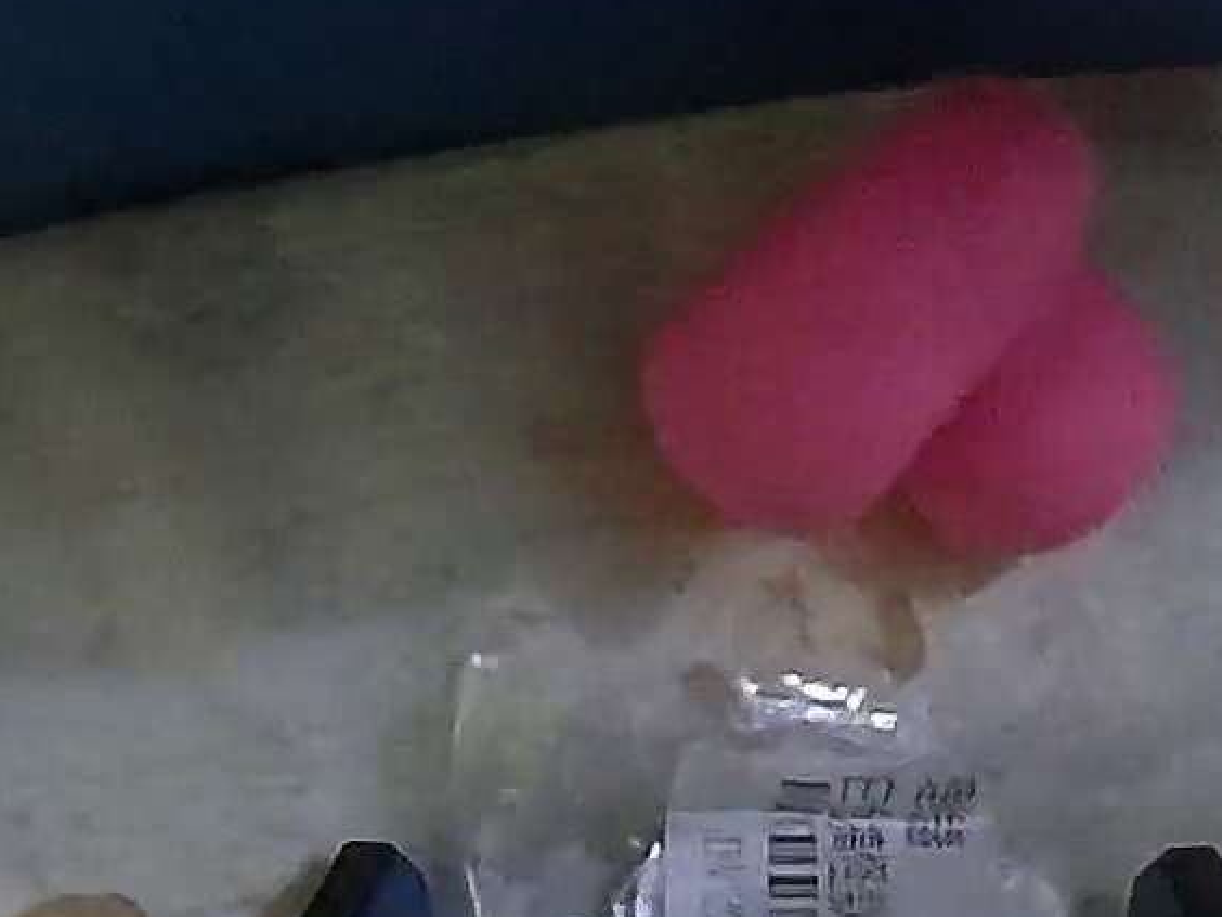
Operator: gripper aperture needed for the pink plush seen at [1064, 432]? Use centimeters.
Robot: 2.8
